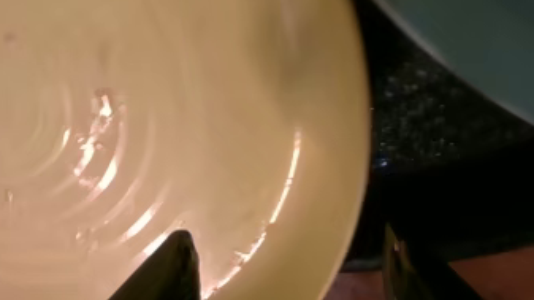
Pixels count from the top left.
Would the part of the yellow plate at pixel (76,97) survive a crop that discards the right half of the image?
[A] yes [B] no
A
Which side of the frame, left or right, is free of the yellow plate at pixel (76,97)?
[A] right [B] left
A
